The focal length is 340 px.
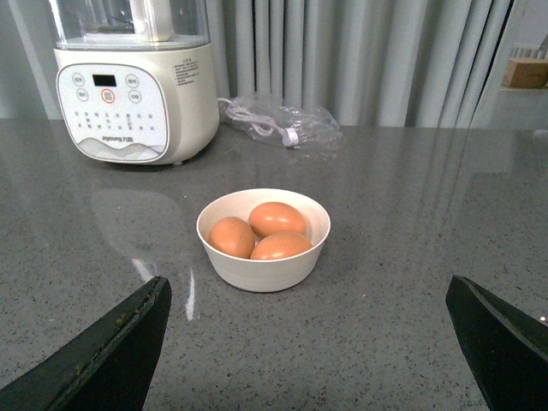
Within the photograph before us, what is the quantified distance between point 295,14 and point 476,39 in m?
0.33

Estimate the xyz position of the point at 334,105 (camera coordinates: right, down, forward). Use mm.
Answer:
(127, -223, 728)

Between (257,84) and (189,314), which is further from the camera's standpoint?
(257,84)

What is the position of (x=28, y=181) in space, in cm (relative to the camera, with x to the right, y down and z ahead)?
(-34.5, -3.9, 47.3)

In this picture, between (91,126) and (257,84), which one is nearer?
(91,126)

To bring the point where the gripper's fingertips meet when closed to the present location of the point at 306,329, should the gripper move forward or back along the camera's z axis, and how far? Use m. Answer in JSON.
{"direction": "forward", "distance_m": 0.160}

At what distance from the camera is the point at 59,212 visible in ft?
1.32

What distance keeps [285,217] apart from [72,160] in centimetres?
40.4

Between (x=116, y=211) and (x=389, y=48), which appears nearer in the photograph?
(x=116, y=211)

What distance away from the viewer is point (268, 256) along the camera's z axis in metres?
0.27

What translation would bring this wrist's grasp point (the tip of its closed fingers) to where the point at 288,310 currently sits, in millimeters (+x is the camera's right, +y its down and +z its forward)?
(4, 59, 176)

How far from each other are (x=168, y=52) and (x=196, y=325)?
34.3 centimetres

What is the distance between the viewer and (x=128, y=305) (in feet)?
0.28

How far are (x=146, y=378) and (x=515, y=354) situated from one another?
0.289ft

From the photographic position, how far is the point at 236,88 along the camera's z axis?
70.3 cm

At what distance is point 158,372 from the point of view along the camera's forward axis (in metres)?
0.23

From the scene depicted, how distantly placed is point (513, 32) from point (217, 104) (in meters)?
0.55

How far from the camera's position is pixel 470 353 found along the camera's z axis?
8.9 centimetres

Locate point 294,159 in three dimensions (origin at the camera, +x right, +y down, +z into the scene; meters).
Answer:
(0.032, -0.080, 0.548)

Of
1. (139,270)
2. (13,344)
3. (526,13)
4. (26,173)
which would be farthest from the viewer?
(526,13)

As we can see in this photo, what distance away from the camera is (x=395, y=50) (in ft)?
2.15

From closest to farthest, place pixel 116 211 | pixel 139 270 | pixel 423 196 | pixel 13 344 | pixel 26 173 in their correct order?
pixel 13 344, pixel 139 270, pixel 116 211, pixel 423 196, pixel 26 173

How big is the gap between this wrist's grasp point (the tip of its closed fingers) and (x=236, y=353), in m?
0.17

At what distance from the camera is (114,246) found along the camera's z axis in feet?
1.14

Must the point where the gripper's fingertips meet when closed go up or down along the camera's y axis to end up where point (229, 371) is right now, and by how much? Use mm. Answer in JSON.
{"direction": "down", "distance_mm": 87}

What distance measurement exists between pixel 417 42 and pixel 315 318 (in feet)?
1.94

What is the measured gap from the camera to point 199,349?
0.801 ft
